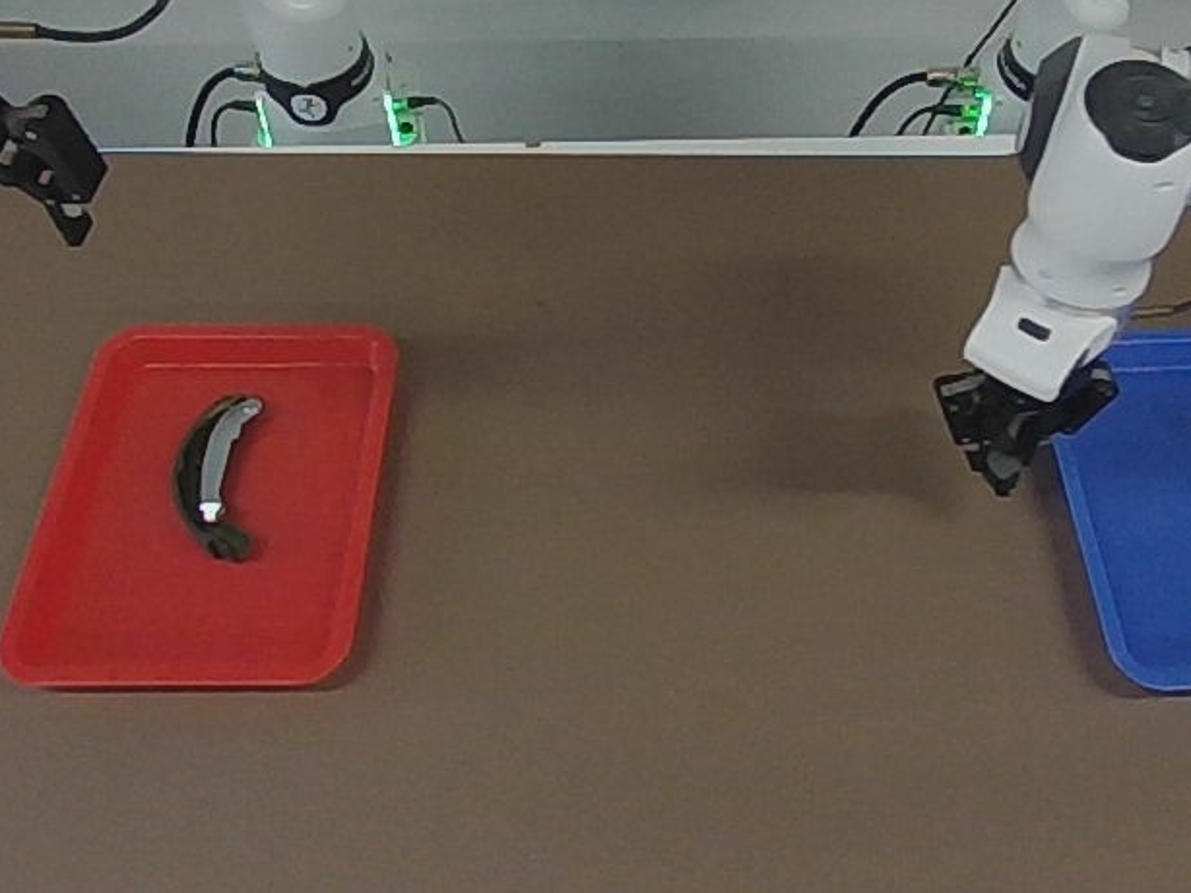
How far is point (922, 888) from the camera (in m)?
0.832
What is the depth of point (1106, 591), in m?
0.944
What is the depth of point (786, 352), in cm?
110.2
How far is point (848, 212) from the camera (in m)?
1.205
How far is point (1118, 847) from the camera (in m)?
0.852
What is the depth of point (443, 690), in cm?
90.7
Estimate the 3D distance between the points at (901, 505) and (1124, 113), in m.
0.434
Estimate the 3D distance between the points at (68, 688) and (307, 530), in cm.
20.4
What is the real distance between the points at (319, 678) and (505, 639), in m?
0.140
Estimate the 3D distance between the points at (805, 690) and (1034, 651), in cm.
18.6
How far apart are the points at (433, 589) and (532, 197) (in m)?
0.437
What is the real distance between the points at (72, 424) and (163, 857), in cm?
38.1
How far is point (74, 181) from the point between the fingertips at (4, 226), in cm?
9.6
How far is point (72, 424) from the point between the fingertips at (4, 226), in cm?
34.1
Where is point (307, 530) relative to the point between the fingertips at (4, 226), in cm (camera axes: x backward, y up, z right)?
-26.1, -21.7, 9.8
